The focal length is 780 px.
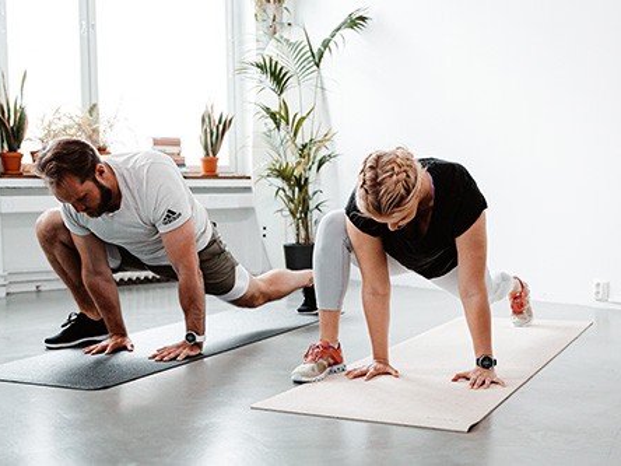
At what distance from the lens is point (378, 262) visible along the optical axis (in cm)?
240

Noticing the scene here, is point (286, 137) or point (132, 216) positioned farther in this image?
point (286, 137)

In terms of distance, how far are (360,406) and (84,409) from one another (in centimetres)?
78

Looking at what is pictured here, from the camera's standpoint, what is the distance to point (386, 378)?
2.48 metres

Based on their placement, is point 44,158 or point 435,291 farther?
point 435,291

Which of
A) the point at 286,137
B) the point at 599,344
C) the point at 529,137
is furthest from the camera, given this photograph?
the point at 286,137

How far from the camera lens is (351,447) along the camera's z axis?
6.07 feet

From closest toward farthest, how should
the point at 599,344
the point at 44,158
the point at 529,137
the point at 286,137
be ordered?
the point at 44,158, the point at 599,344, the point at 529,137, the point at 286,137

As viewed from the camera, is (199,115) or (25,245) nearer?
(25,245)

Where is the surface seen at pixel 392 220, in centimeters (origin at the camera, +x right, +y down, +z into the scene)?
(22, -3, 205)

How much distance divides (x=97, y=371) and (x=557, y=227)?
2638 millimetres

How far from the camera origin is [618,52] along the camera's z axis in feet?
12.7

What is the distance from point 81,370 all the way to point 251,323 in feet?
3.45

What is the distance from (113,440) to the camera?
195 centimetres

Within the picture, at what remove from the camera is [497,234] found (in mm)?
4527

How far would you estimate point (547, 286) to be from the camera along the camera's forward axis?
4.29 meters

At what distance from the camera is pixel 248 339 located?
3.25m

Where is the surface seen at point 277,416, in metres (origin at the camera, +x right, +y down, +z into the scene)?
(-0.09, 0.50, 2.13)

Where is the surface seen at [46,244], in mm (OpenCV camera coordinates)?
(-1036, 44, 3116)

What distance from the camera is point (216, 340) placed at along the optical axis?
3227mm

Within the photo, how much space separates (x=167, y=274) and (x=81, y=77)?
2.80 metres

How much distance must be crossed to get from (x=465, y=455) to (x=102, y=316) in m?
1.68

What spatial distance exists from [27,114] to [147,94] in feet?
3.06
